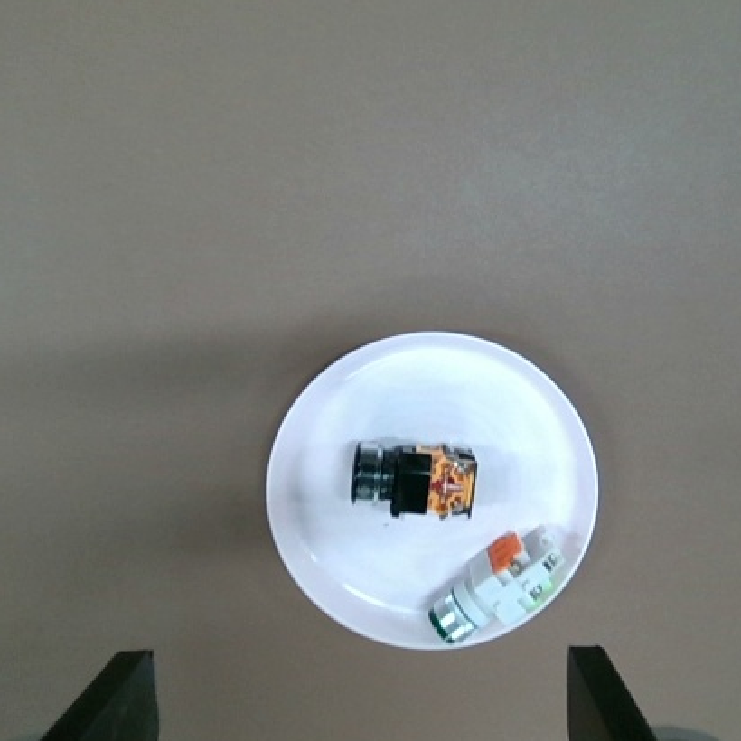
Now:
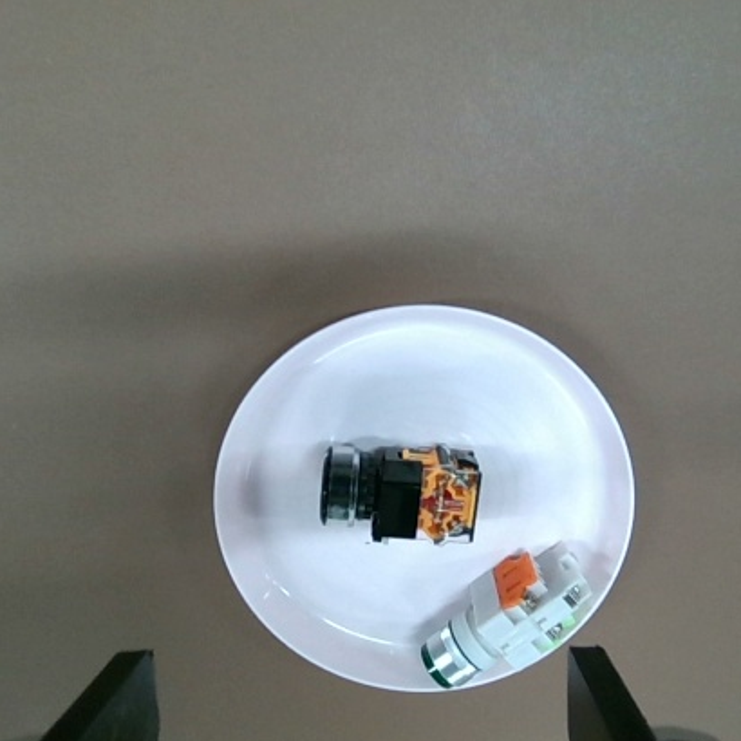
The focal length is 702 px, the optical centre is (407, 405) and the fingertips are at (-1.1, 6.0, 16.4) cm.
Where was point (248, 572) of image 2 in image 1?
[291, 547]
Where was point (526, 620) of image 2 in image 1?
[513, 582]
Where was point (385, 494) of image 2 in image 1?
[402, 481]
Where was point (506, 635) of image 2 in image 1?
[497, 593]
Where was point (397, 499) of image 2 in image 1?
[411, 485]
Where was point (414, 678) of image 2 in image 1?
[423, 638]
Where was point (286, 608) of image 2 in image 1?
[321, 578]
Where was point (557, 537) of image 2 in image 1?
[539, 521]
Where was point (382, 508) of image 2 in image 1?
[399, 492]
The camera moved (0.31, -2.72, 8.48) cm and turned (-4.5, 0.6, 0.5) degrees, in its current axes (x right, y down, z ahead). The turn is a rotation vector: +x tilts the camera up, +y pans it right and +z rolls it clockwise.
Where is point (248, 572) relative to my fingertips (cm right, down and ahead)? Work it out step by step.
Same point in image 1: (291, 547)
Lens distortion: small
With the camera's turn undone = (291, 547) rotated by (4.5, -0.6, -0.5) degrees = (286, 492)
Shift in y = 492 - 572 = -80 px
Pixels from centre = 492 - 405 = 87 px
Depth = (focal length · move down - pixels from centre · move ahead) / shift = (702 · (-2.72) - 87 · 8.48) / (-80) = (-1909.44 - 737.76) / (-80) = -2647.2 / (-80) = 33.1 cm
Right of the camera = (x - centre x) · depth / focal length = (248 - 407) · 33.1 / 702 = -7.5 cm
Down from the camera = (y - centre y) · depth / focal length = (572 - 405) · 33.1 / 702 = 7.9 cm
From the fingertips = (right, down, depth) - fingertips = (-7.5, 7.9, 33.1) - (-1.1, 6.0, 16.4) = (-6.4, 1.9, 16.7) cm
Between the fingers? no
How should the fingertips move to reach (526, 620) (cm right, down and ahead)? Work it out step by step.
Same point in image 1: (513, 582)
Lens distortion: small
With the camera's turn undone = (513, 582) rotated by (4.5, -0.6, -0.5) degrees = (505, 523)
Shift in y = 523 - 620 = -97 px
Pixels from centre = 523 - 405 = 118 px
Depth = (focal length · move down - pixels from centre · move ahead) / shift = (702 · (-2.72) - 118 · 8.48) / (-97) = (-1909.44 - 1000.64) / (-97) = -2910.08 / (-97) = 30.0 cm
Right of the camera = (x - centre x) · depth / focal length = (526 - 407) · 30.0 / 702 = 5.1 cm
Down from the camera = (y - centre y) · depth / focal length = (620 - 405) · 30.0 / 702 = 9.2 cm
From the fingertips = (right, down, depth) - fingertips = (5.1, 9.2, 30.0) - (-1.1, 6.0, 16.4) = (6.2, 3.2, 13.6) cm
Between the fingers? no
